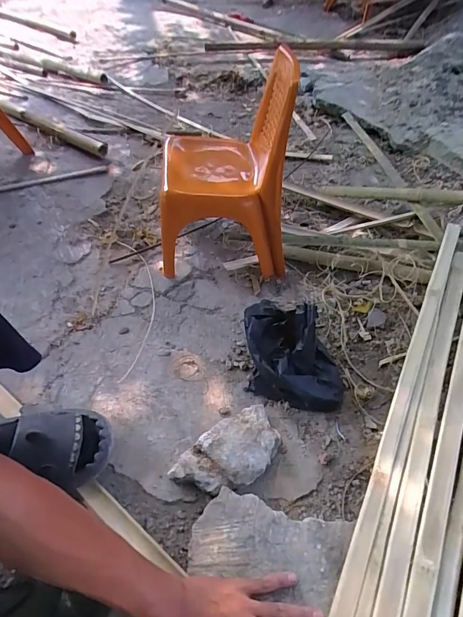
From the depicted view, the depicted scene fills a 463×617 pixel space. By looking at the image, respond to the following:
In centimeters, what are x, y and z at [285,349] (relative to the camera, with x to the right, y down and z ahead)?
(10.0, 7.6, 69.3)

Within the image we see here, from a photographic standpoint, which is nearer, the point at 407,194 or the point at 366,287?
the point at 366,287

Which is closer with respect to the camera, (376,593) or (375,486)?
(376,593)

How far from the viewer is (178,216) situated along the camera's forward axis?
89.2 cm

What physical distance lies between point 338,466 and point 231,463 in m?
0.189

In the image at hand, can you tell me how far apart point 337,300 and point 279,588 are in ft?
1.839

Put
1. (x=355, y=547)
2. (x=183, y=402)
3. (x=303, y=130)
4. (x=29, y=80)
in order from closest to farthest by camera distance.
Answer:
(x=355, y=547), (x=183, y=402), (x=303, y=130), (x=29, y=80)

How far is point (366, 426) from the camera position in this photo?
2.254 feet

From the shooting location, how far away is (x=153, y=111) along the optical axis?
1.687 m

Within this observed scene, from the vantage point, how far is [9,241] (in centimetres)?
107.3

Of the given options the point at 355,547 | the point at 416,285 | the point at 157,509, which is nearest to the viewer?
the point at 355,547

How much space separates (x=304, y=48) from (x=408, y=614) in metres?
2.328

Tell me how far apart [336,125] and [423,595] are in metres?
1.392

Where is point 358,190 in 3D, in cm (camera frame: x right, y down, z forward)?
(36.6, -34.1, 108.8)

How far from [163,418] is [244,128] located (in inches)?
48.62

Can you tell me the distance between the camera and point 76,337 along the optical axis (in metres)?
0.825

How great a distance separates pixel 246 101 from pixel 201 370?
1376 mm

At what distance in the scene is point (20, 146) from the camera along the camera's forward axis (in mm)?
1438

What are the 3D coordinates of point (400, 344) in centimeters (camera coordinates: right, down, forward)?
(34.7, 7.4, 77.4)

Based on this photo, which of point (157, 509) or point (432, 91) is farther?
point (432, 91)

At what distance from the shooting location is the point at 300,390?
667 millimetres

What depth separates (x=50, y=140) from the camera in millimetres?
1511

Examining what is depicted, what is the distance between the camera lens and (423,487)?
55.4 cm
